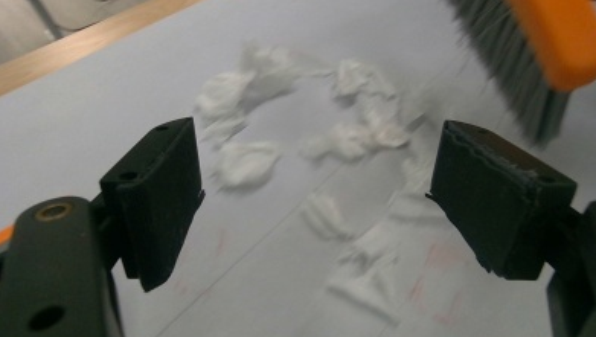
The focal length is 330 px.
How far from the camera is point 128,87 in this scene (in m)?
0.32

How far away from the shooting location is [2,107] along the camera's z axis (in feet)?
1.00

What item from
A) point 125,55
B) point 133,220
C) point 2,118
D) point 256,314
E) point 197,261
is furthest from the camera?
point 125,55

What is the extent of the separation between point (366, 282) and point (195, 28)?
333 mm

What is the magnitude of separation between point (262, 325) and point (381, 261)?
8.2 cm

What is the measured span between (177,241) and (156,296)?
5.49 inches

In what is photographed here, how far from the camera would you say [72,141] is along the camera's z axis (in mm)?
278

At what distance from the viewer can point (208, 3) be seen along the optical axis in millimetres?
412

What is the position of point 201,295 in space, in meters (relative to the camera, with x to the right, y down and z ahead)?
(-0.059, 0.077, 0.200)

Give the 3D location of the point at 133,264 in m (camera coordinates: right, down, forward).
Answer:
(-0.039, 0.023, 0.077)

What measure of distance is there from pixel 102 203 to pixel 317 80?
265mm

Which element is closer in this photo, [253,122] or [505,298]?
[505,298]

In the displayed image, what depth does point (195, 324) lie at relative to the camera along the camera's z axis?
190mm

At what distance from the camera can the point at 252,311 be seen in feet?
0.63

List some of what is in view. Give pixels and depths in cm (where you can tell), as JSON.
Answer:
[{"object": "scraps", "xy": [310, 148], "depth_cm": 26.1}, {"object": "brush bristles", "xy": [520, 80]}]

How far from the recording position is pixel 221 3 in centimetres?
41.2

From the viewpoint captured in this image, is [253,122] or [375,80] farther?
[375,80]

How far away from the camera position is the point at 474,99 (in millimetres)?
295
